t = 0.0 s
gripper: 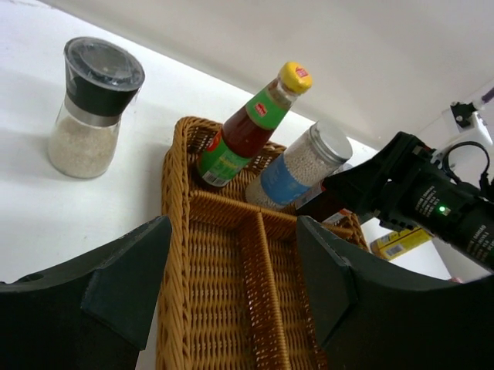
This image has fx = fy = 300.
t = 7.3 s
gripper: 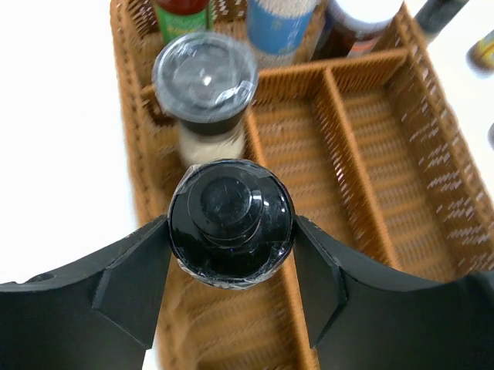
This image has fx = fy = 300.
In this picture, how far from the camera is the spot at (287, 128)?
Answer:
Close to 0.321 m.
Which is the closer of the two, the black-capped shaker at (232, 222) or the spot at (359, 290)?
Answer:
That's the spot at (359, 290).
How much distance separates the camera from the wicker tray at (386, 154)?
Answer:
That's 0.321 m.
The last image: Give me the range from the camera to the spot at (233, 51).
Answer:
Maybe 0.187 m.
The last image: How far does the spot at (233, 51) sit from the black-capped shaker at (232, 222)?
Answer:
Estimated: 0.119 m.
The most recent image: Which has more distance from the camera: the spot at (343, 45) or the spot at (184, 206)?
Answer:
The spot at (343, 45) is the farther one.
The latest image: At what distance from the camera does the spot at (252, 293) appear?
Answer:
Somewhere near 0.275 m.
